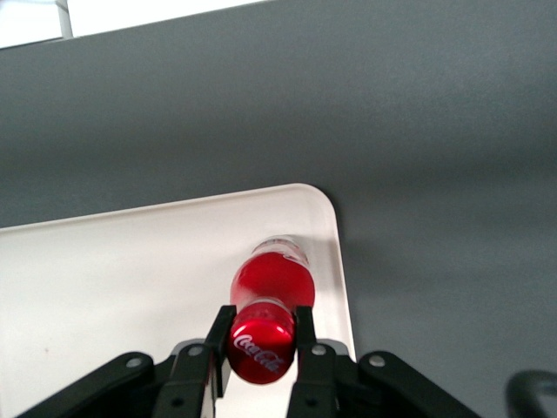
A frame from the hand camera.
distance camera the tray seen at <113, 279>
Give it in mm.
333 millimeters.
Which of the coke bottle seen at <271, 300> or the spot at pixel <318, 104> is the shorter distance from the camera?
The coke bottle seen at <271, 300>.
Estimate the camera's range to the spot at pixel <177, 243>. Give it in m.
0.328 meters.
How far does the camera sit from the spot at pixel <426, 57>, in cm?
31.2 centimeters.
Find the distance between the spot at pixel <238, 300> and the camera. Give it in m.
0.163 meters.
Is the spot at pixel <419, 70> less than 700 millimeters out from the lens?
Yes.
